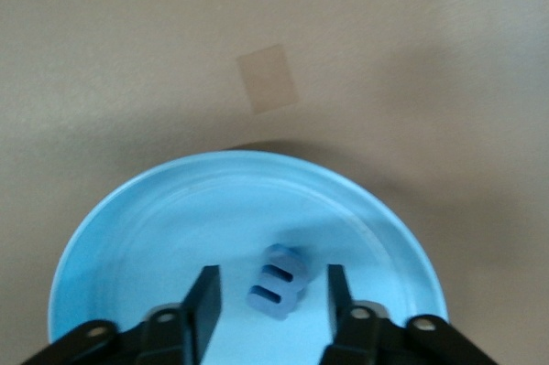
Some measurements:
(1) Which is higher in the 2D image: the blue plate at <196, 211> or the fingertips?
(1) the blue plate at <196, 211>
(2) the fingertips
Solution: (1)
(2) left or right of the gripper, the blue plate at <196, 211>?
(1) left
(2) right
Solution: (1)
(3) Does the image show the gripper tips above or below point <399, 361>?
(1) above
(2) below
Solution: (1)
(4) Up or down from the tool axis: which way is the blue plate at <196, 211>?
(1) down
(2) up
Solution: (2)
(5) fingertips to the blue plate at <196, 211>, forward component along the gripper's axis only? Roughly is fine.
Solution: 1 inch.
